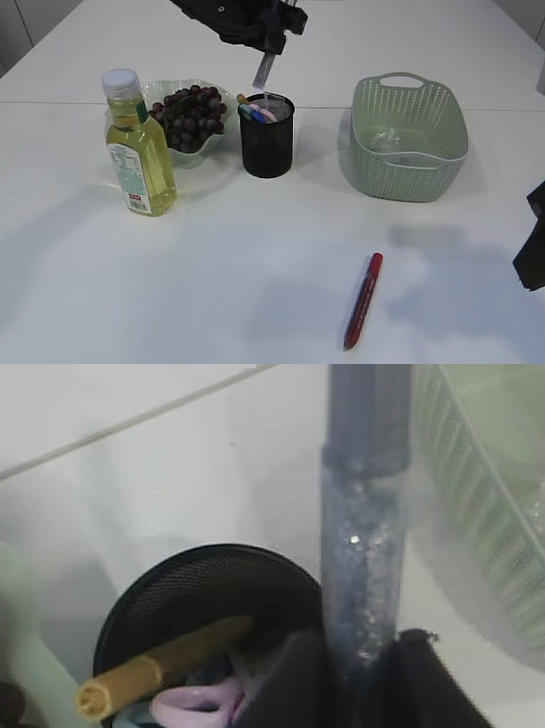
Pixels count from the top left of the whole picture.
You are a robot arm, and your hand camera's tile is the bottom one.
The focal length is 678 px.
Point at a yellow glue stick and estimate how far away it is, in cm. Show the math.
Position in the image: (158, 670)
Edge pixels: (156, 648), (172, 680)
Size in pixels = sqrt((172 - 156)^2 + (680 - 648)^2) = 36 px
Actual size: about 1.2 cm
Distance = focal length * actual size / size in pixels = 678 * 1.2 / 36 = 22.6 cm
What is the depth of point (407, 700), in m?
0.094
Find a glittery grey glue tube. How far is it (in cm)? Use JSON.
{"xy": [365, 468], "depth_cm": 9.5}
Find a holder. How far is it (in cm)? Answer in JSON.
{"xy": [139, 622], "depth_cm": 23.8}
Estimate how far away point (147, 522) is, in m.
0.349
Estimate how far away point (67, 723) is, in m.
0.266
